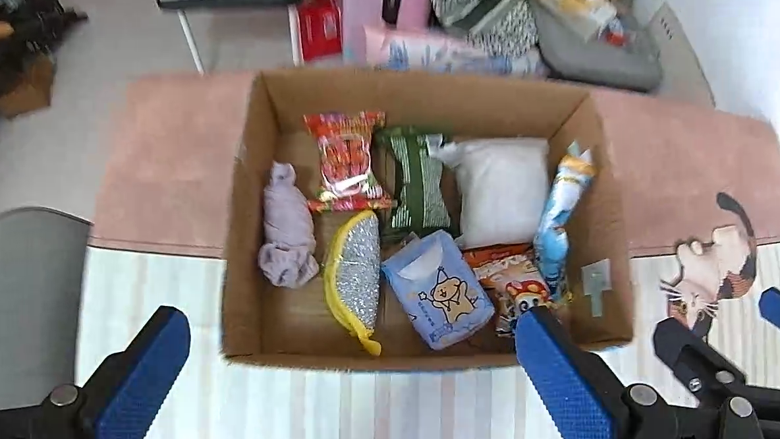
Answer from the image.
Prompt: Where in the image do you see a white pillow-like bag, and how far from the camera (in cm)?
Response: (503,192), 33.2 centimetres

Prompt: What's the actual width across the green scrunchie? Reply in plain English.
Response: I don't see any green scrunchie in this image.

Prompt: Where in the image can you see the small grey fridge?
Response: I can't find the small grey fridge in this picture.

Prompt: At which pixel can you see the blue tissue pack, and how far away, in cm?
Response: (437,291), 31.7 centimetres

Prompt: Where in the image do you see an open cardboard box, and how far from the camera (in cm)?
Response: (243,244), 30.2 centimetres

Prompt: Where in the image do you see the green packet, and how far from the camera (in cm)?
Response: (417,178), 34.6 centimetres

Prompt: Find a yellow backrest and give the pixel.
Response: I can't tell, because I don't see any yellow backrest.

